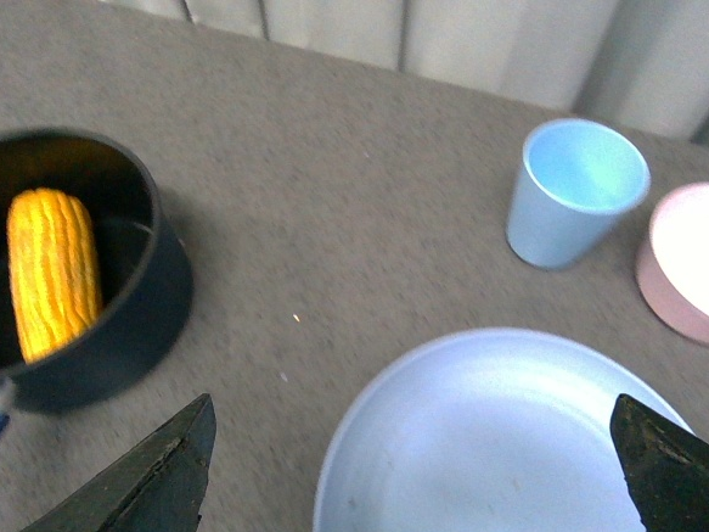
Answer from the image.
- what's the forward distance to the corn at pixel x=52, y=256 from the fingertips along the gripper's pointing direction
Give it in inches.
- Looks like 7.9 in.
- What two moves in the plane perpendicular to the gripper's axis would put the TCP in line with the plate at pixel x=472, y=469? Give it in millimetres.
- Go 56 mm to the right and 158 mm down.
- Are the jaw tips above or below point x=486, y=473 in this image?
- In the image, the jaw tips are above point x=486, y=473.
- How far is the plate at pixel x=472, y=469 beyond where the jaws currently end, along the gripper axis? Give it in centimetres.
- I'd say 11.9 cm.
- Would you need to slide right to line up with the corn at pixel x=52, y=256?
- no
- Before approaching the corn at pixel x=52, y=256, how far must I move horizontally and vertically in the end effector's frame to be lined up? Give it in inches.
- The alignment correction needed for the corn at pixel x=52, y=256 in the gripper's frame is 8.1 in to the left and 2.4 in down.
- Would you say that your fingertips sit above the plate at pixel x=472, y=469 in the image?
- Yes.
